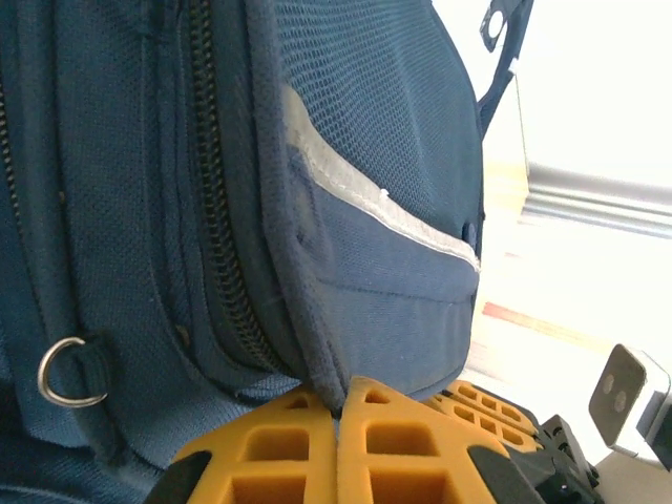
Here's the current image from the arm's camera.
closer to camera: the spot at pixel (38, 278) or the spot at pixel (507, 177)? The spot at pixel (38, 278)
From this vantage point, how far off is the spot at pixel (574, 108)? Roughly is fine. About 0.66 metres
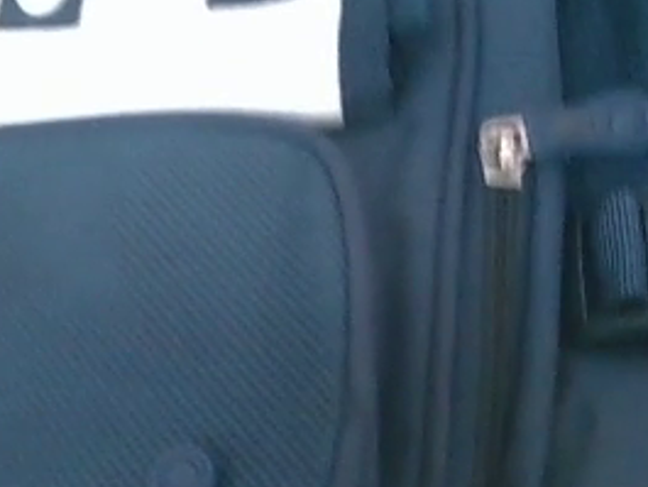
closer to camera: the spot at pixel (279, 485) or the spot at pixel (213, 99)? The spot at pixel (279, 485)
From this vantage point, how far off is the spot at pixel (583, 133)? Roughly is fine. About 0.22 metres
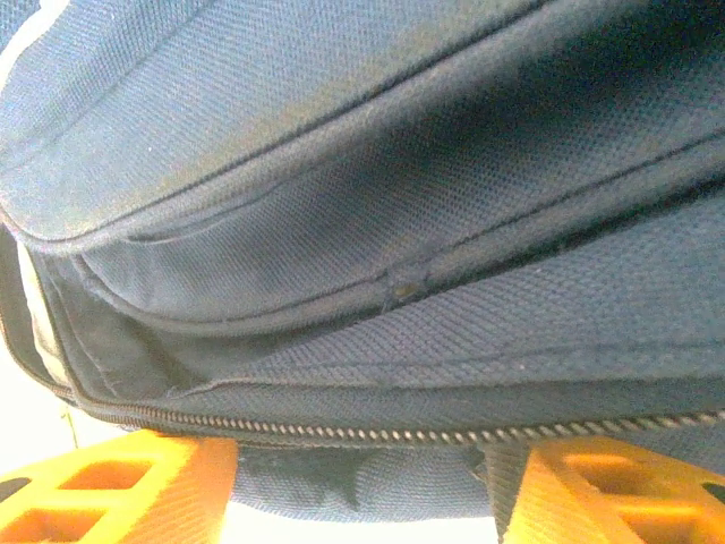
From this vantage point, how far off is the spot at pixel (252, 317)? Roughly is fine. About 0.09 metres
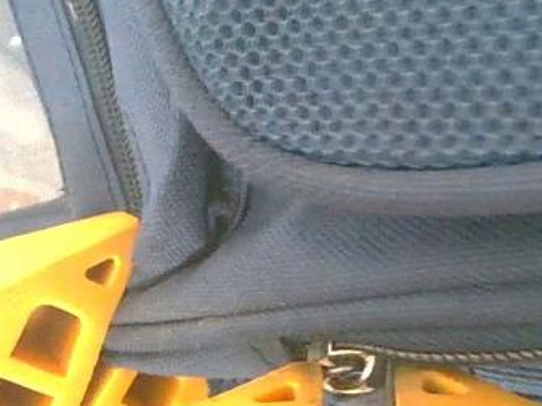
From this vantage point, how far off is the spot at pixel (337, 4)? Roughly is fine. About 0.07 metres
